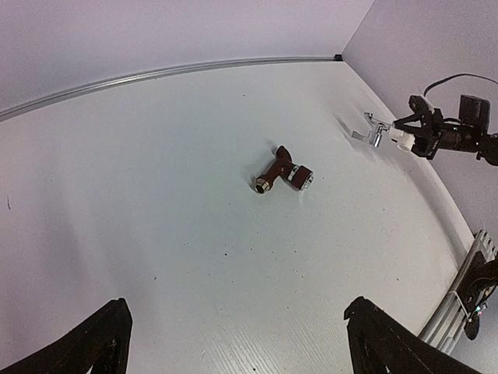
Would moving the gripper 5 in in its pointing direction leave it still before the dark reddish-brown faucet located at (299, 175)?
Yes.
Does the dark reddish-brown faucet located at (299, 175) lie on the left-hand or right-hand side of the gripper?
Right.
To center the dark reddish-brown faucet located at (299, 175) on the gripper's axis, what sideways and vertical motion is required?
Right by 3.7 in, then down by 3.5 in.
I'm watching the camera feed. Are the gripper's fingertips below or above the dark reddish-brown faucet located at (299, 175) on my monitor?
Below.
